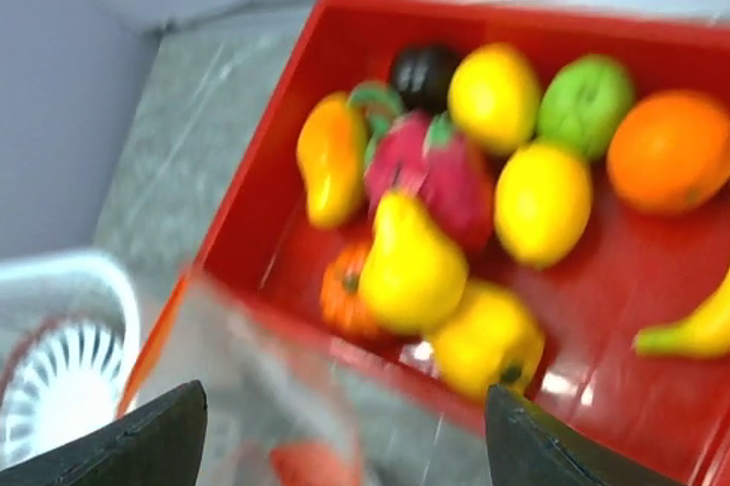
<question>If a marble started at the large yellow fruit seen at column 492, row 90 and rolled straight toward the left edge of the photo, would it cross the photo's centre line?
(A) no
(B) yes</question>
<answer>(B) yes</answer>
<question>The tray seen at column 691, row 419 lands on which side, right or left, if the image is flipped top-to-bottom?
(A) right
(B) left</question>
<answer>(A) right</answer>
